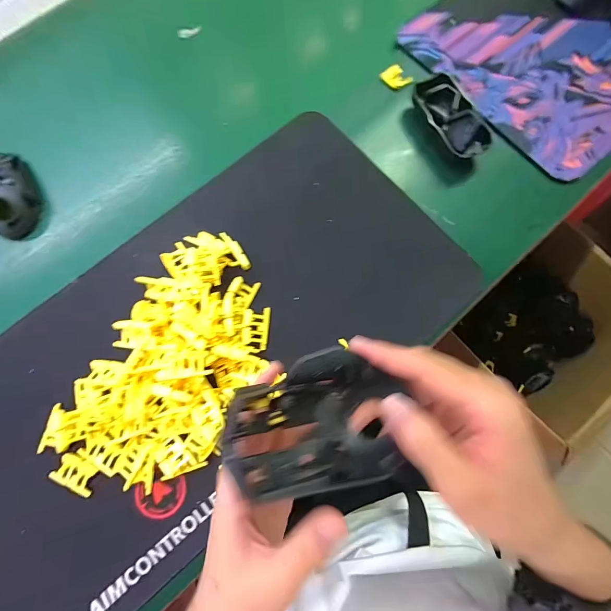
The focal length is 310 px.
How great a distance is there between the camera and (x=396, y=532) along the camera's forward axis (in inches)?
13.39

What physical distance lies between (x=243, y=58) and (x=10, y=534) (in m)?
0.880

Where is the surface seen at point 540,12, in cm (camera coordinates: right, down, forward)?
(32.7, -40.7, 43.5)

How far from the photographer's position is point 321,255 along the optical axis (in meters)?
0.458

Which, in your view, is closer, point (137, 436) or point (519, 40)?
point (137, 436)

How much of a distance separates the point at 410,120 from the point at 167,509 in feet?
1.675

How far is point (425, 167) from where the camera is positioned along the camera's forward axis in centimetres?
39.1

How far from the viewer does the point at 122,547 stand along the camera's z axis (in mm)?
469

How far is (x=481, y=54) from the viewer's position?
0.398 meters

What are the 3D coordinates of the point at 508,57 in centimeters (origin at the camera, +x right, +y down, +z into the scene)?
(25.9, -31.6, 39.9)

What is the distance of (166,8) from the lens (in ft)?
1.914

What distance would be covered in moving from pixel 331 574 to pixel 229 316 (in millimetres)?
273

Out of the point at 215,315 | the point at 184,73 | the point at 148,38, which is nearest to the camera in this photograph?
the point at 215,315

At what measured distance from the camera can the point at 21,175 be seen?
37.9 centimetres

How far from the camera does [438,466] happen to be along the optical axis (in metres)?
0.173

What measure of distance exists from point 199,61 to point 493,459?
836 millimetres

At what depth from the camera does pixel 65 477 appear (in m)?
0.300

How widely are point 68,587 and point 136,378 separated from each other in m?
0.337

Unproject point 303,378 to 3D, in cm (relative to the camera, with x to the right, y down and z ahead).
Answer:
(-0.1, 4.3, 18.7)

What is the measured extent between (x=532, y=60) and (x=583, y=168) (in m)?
0.163

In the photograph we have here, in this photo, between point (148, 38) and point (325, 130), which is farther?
point (148, 38)

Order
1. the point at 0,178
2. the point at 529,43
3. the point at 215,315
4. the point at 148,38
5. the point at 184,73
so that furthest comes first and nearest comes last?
the point at 184,73 → the point at 148,38 → the point at 529,43 → the point at 0,178 → the point at 215,315

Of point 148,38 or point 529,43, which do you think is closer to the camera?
point 529,43
